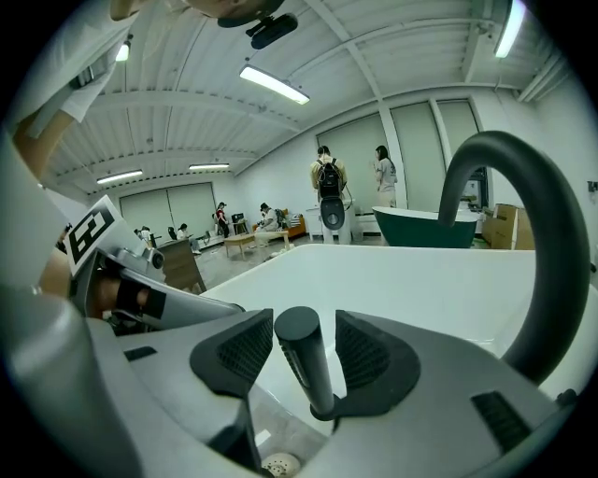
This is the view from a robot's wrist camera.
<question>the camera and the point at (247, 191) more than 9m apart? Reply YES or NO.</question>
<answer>NO</answer>
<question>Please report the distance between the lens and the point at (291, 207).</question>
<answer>4.09m</answer>
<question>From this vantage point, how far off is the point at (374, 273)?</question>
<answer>0.70m</answer>
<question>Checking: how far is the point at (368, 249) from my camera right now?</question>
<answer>0.71m</answer>
